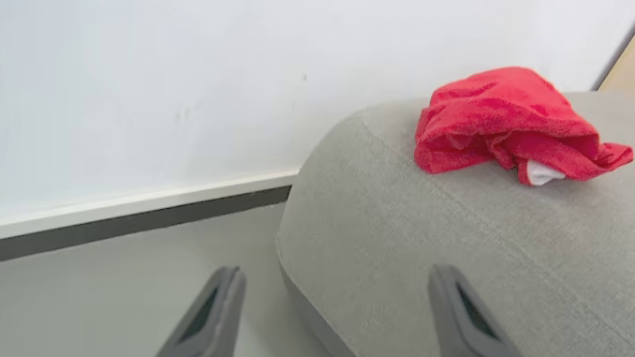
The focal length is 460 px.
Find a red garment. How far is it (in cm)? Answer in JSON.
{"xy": [502, 116], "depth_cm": 39.9}
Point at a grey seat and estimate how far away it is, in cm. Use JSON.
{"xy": [614, 279], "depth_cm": 37.8}
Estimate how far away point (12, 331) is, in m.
0.54
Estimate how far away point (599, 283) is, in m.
0.38
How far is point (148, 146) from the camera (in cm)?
64.3
